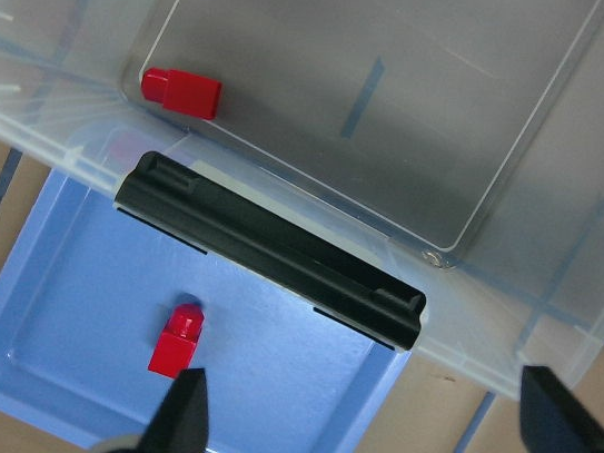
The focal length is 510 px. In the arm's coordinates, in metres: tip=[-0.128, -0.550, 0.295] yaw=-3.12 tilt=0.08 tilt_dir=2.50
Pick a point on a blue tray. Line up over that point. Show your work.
Blue tray: at (90, 286)
Spot straight below the gripper: (334, 256)
Error right in the image ≈ -0.200 m
Error up in the image ≈ -0.069 m
Image right, in the arm's axes = (cos(yaw), sin(yaw)) = (cos(-3.12), sin(-3.12)) = (-1.000, -0.022)
Image up, in the arm's axes = (-sin(yaw), cos(yaw)) = (0.022, -1.000)
Move = error right × image right + error up × image up = -0.200 × (-1.000, -0.022) + (-0.069) × (0.022, -1.000) = (0.198, 0.073) m
Target = tip + move = (-0.128, -0.550) + (0.198, 0.073) = (0.070, -0.477) m
Length of the move = √(0.198² + 0.073²) = 0.211 m
Lined up before moving (within 0.02 m)? 0.211 ≥ 0.02, so no
